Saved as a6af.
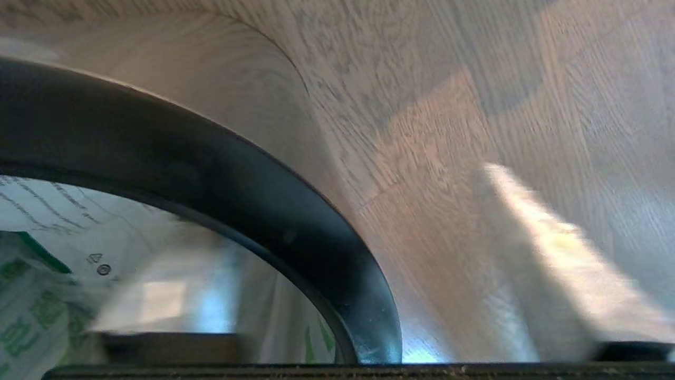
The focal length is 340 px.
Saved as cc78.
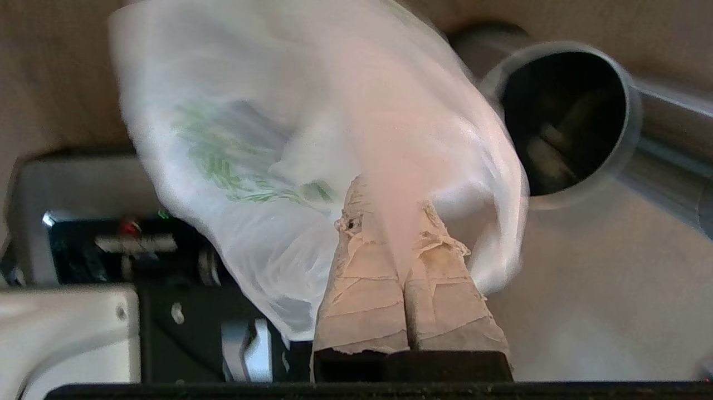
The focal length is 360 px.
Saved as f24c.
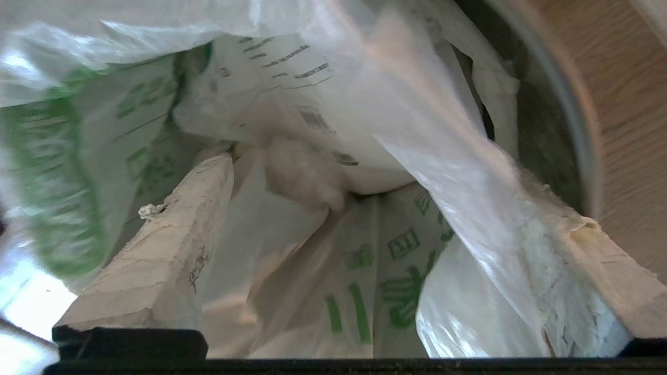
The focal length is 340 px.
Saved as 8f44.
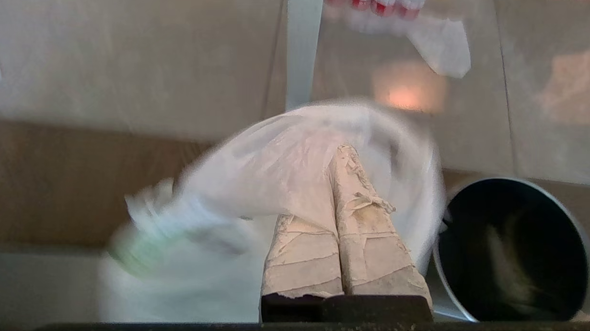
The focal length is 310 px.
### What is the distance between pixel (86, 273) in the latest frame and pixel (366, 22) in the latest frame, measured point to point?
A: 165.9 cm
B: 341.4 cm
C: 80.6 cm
C: 80.6 cm

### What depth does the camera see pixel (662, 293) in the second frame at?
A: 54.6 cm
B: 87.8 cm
B: 87.8 cm

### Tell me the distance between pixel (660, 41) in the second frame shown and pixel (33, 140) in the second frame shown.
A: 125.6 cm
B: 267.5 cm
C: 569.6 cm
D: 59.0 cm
A: 125.6 cm

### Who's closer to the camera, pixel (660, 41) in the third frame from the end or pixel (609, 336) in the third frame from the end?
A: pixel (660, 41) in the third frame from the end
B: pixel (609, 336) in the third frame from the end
A: pixel (660, 41) in the third frame from the end

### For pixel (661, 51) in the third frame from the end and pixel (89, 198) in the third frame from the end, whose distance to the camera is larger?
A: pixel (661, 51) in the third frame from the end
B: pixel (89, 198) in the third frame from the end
A: pixel (661, 51) in the third frame from the end

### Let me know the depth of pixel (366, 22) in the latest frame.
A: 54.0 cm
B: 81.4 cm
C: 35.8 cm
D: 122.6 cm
B: 81.4 cm

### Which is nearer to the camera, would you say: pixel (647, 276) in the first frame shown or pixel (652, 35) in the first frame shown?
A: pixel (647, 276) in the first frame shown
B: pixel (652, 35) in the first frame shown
B: pixel (652, 35) in the first frame shown

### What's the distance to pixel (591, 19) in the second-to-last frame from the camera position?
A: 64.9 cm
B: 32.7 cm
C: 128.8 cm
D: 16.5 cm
B: 32.7 cm

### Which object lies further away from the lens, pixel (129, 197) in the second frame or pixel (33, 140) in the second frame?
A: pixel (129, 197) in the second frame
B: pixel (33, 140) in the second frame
B: pixel (33, 140) in the second frame

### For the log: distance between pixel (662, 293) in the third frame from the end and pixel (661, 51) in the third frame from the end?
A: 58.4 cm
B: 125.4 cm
A: 58.4 cm

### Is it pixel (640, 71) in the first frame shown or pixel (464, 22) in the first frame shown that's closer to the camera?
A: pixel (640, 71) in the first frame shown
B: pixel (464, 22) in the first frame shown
B: pixel (464, 22) in the first frame shown

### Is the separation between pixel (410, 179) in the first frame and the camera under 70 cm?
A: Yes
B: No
A: Yes

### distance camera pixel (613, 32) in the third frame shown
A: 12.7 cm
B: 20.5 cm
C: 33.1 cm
C: 33.1 cm

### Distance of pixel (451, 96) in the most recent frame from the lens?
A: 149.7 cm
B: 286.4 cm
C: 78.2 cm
C: 78.2 cm

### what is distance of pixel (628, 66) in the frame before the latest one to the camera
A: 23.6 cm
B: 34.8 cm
B: 34.8 cm

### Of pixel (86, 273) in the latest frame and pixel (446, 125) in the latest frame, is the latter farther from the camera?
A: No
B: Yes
B: Yes

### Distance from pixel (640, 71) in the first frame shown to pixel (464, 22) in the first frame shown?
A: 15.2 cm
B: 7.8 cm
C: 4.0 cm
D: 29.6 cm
D: 29.6 cm

